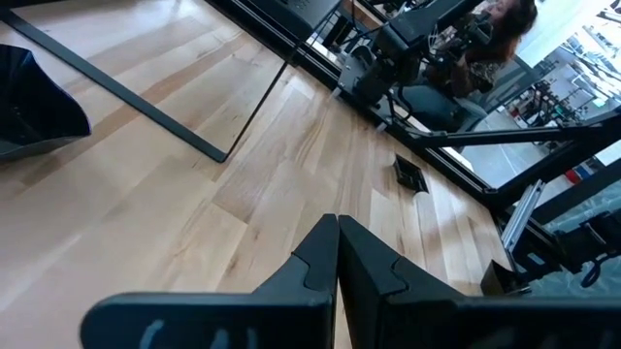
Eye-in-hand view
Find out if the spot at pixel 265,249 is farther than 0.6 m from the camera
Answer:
no
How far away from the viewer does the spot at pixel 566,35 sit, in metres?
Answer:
3.758 m
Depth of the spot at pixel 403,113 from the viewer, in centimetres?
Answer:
66.3 cm
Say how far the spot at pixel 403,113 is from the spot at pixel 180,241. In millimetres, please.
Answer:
549 mm
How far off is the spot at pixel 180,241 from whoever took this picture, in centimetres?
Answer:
23.3 cm
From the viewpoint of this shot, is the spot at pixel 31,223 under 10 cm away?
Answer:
no
